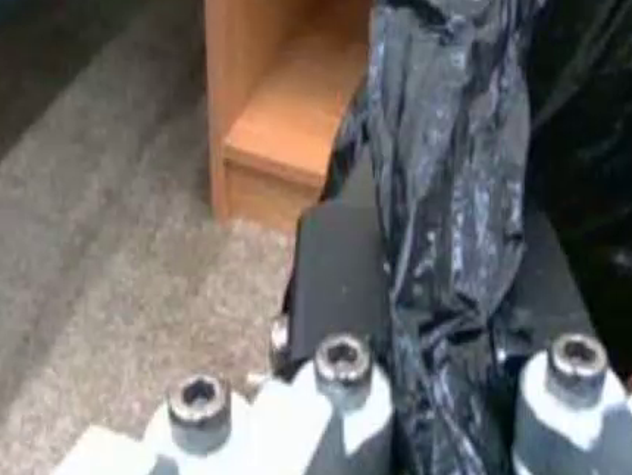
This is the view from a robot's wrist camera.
### In terms of distance to the camera, which is greater: pixel (293, 112) or pixel (68, 44)?
pixel (68, 44)

### Report the depth value at pixel (253, 27). Answer in meters.
0.660 meters

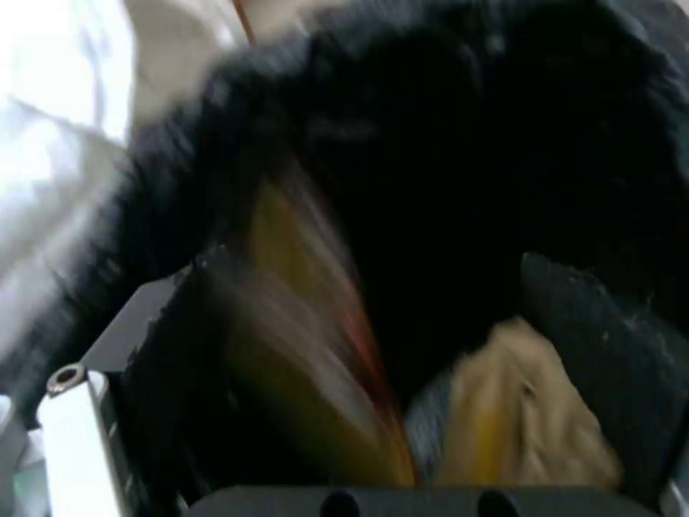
### In terms of distance to the camera, which is greater: pixel (83, 159) or pixel (189, 120)?
pixel (83, 159)

### Report the depth value at pixel (60, 230). Answer in meters.
0.370 meters

